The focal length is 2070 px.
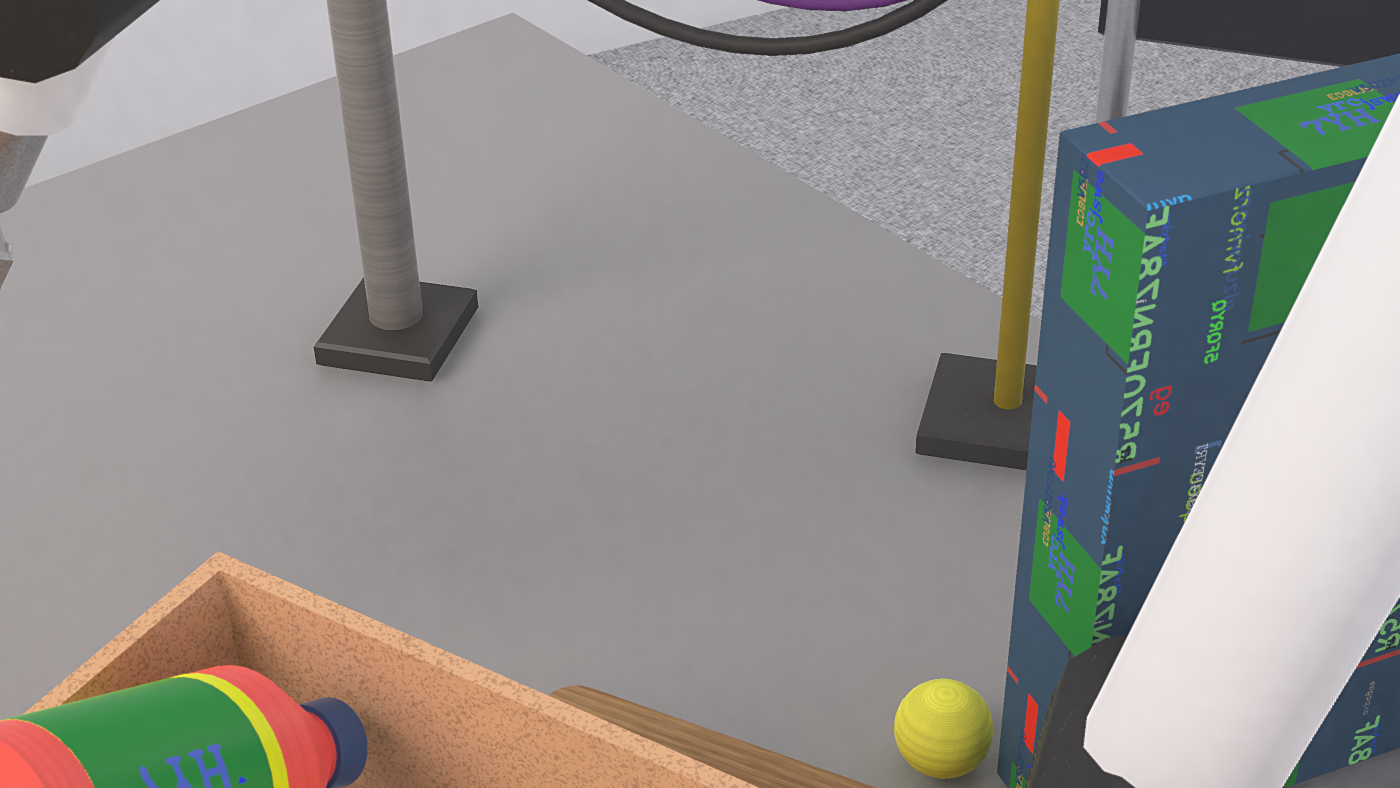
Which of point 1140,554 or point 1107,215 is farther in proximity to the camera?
point 1140,554

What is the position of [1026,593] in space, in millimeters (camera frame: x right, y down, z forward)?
(122, 74, 771)

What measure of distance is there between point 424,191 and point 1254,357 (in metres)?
0.651

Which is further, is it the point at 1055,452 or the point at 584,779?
the point at 1055,452

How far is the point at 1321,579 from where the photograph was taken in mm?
568

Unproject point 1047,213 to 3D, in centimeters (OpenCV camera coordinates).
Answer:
(49.1, -25.5, 292.3)

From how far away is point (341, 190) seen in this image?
1224mm

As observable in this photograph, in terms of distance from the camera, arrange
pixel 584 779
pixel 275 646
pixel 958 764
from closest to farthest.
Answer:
pixel 584 779 < pixel 275 646 < pixel 958 764

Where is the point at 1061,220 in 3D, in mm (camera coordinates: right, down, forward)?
(118, -57, 676)

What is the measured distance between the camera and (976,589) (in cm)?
93.3

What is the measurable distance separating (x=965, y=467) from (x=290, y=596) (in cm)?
41.8

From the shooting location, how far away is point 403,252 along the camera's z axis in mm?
1056

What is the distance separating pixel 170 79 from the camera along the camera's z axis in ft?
9.958

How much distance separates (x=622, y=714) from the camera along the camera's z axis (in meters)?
0.870

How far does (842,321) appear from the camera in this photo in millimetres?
1106

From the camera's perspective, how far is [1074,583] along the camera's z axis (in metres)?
0.732

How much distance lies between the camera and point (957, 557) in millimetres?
951

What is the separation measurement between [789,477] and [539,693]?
14.71 inches

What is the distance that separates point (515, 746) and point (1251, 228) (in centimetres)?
28.2

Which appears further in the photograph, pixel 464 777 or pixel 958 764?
pixel 958 764

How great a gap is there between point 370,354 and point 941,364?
0.292 meters

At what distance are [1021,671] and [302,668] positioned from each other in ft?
0.901

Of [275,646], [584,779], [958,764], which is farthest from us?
[958,764]
